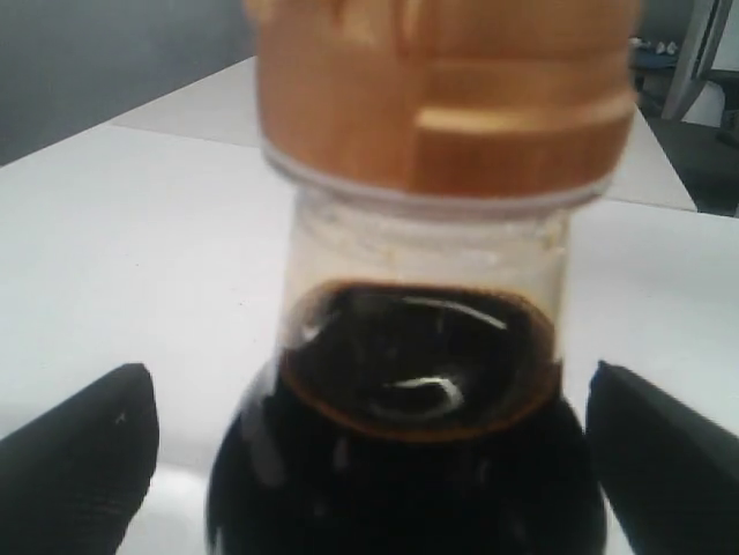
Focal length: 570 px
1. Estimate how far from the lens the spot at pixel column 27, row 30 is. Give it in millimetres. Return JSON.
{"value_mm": 957}
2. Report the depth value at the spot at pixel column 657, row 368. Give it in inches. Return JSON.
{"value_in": 13.9}
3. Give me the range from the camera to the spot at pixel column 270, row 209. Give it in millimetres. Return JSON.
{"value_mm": 527}
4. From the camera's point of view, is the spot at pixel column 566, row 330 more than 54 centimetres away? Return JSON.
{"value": false}
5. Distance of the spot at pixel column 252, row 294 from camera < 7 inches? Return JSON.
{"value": false}
